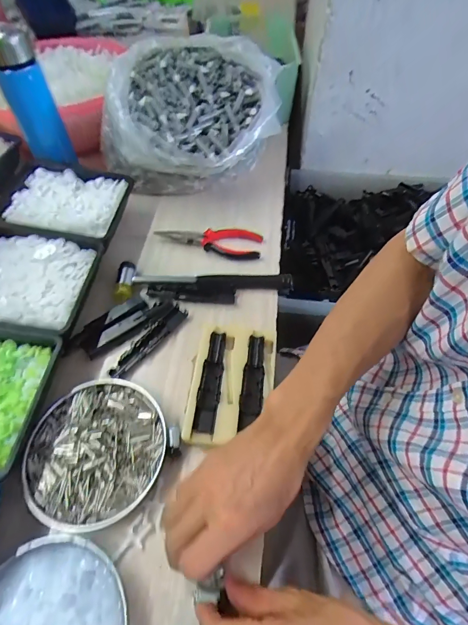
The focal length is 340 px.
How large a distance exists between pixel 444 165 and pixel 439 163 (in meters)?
0.011

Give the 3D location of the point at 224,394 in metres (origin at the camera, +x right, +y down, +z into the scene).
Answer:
(-0.011, 0.089, 0.375)

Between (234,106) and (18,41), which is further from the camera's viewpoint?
(234,106)

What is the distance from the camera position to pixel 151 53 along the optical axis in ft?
1.807

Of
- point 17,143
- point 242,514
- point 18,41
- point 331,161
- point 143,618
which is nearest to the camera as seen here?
point 242,514

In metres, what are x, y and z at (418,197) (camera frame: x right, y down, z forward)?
(0.371, -0.231, 0.691)

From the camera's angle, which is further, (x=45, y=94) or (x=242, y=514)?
(x=45, y=94)

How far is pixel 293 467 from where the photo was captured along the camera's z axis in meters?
0.276

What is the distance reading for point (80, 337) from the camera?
42.5 centimetres

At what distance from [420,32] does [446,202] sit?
471mm

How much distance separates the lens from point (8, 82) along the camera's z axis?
1.513 feet

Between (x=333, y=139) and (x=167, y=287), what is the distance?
490 millimetres

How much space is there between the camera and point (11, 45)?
43.5cm

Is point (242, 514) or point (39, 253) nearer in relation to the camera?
point (242, 514)

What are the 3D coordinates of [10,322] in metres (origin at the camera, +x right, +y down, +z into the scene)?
(-0.246, 0.011, 0.380)

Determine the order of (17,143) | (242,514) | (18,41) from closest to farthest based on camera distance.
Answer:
(242,514) → (18,41) → (17,143)

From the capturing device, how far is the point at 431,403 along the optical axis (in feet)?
1.107

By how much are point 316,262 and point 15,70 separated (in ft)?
1.870

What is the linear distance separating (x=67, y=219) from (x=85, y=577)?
0.412m

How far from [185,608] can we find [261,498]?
0.381ft

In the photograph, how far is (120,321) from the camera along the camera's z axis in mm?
432

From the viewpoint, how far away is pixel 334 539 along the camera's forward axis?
0.404m

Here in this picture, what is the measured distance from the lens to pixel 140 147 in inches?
19.55
